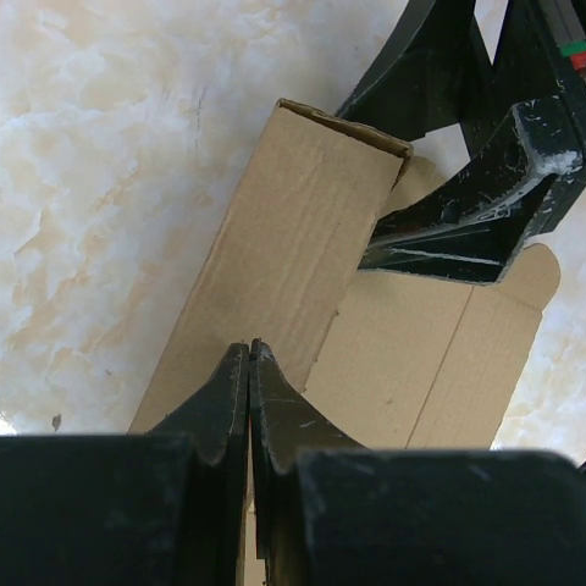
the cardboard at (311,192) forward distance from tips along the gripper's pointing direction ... 5.2 cm
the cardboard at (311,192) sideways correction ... right by 2.1 cm
